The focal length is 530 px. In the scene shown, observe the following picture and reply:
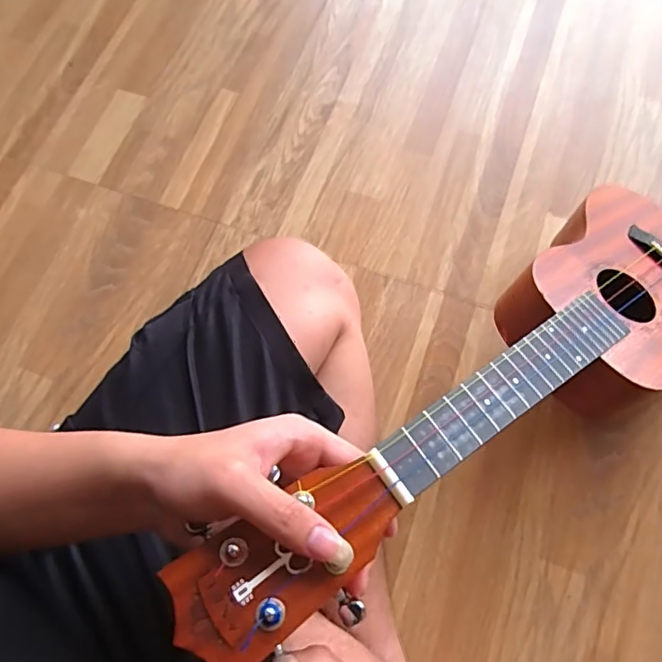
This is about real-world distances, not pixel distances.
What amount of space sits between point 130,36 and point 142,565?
71.6 centimetres

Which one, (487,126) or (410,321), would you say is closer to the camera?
(410,321)

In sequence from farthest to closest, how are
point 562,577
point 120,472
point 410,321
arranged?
point 410,321 → point 562,577 → point 120,472

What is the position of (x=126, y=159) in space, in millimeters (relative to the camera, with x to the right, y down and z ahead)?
(-265, -225, 696)

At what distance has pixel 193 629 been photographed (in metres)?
0.262

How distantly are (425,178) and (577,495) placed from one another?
0.404 metres

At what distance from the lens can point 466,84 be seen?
688 millimetres

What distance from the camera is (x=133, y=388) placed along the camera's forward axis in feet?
1.425

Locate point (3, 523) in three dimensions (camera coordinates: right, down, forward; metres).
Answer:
(-0.186, 0.109, 0.318)

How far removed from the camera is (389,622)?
47.5 cm

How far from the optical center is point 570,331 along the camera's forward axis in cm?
39.7

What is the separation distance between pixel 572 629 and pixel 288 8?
0.846m

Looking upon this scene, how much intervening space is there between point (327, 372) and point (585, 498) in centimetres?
30.7

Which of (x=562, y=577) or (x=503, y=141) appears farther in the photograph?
(x=503, y=141)

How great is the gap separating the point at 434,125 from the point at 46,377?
0.561 m

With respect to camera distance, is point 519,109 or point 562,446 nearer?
point 562,446

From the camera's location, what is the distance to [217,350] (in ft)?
1.419

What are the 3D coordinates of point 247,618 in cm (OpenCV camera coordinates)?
(-4.0, 13.9, 26.4)

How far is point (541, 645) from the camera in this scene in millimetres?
501

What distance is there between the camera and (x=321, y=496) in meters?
0.287

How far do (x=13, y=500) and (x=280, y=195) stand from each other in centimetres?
45.7

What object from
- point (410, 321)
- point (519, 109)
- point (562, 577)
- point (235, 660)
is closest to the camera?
point (235, 660)

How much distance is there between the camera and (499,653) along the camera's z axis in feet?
1.640
